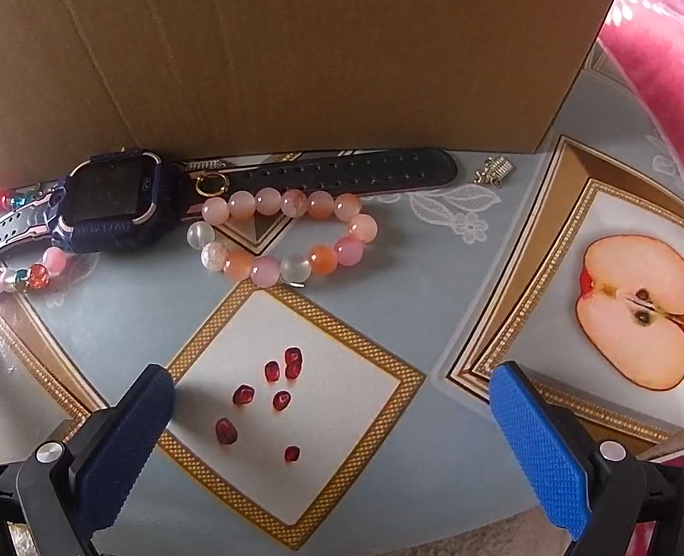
depth reading for the surface at 145,247:
13.7 cm
the surface at 479,118 distance from lens:
14.0 cm
line length the surface at 136,19 to the surface at 479,118:
13.1 cm
the surface at 438,166 minus the surface at 234,105 depth:
2.5 cm
distance from camera to the surface at 200,401:
11.5 cm
